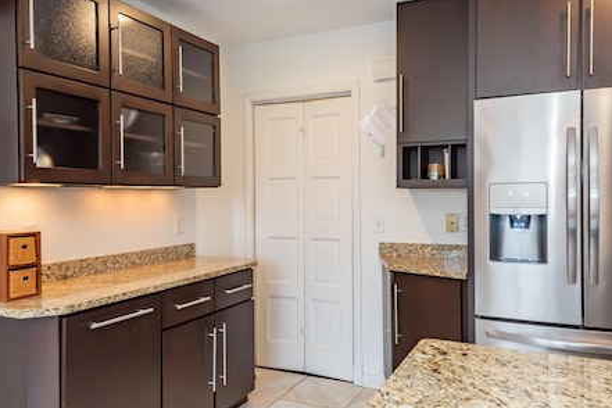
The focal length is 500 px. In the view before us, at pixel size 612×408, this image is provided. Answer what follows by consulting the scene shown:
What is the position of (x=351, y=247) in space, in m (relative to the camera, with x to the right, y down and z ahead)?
(0.33, 0.31, 3.58)

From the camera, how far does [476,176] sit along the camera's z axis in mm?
2467

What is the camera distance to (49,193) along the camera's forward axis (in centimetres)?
248

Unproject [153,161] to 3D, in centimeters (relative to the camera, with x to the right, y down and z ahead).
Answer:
(-83, -23, 268)

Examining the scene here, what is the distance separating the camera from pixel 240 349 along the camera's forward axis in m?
3.03

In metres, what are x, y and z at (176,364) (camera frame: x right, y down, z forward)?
(-0.65, 0.81, 2.52)

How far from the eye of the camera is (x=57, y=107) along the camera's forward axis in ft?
7.00

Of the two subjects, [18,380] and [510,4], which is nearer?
[18,380]

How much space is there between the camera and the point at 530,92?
2374mm

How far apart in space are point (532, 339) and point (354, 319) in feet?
4.73

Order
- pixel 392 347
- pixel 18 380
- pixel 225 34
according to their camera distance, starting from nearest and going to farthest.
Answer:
pixel 18 380 → pixel 392 347 → pixel 225 34

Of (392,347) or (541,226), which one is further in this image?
(392,347)

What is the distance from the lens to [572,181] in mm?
2268

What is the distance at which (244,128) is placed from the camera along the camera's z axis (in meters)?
3.91

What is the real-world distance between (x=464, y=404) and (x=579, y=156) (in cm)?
169

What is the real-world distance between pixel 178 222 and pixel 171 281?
0.96 metres

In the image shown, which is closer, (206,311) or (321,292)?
(206,311)

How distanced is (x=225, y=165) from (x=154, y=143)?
1221mm

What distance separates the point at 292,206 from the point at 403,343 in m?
1.44

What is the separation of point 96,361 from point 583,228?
86.9 inches

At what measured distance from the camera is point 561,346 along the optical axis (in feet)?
7.47

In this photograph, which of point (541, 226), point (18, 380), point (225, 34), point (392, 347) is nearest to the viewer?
point (18, 380)

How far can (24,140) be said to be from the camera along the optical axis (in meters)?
1.98
